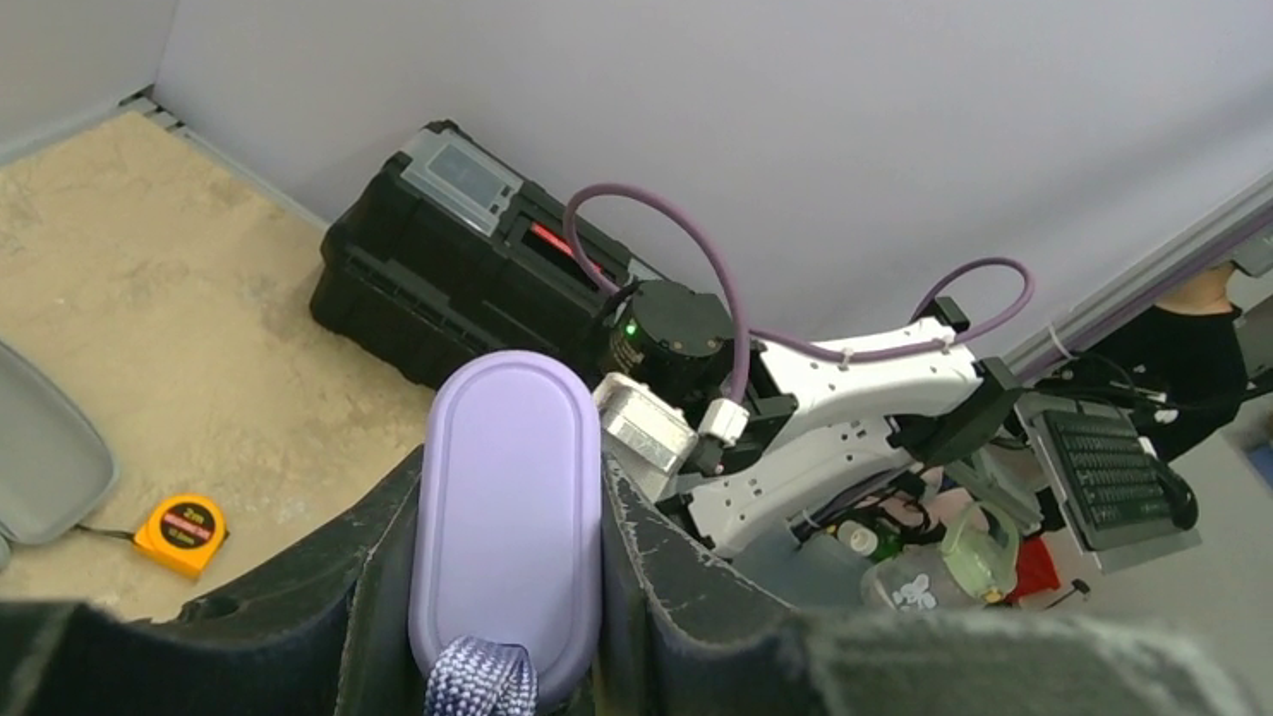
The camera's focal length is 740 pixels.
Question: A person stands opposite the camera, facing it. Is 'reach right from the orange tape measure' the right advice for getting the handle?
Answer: no

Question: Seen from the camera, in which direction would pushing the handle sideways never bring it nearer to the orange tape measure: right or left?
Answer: right

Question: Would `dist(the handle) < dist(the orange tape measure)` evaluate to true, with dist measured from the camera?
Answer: yes

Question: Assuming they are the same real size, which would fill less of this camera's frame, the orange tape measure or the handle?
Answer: the orange tape measure

